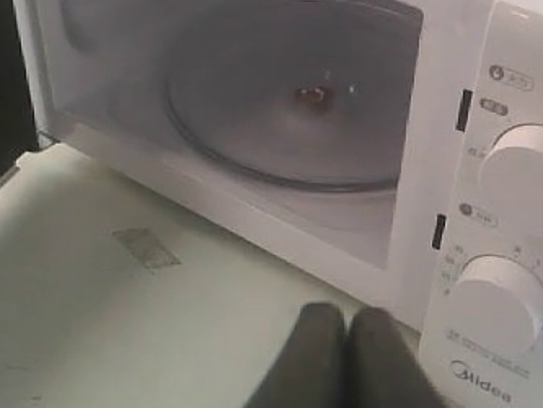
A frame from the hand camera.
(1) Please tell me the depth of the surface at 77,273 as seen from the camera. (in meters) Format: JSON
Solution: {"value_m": 0.536}
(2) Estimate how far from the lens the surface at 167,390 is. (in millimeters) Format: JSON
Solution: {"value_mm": 464}
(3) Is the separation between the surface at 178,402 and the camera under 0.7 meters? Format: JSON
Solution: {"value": true}
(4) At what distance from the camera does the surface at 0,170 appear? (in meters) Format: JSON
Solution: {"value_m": 0.563}
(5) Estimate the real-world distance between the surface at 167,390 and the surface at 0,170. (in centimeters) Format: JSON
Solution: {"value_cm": 20.2}
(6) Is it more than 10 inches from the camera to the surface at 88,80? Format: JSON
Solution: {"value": true}
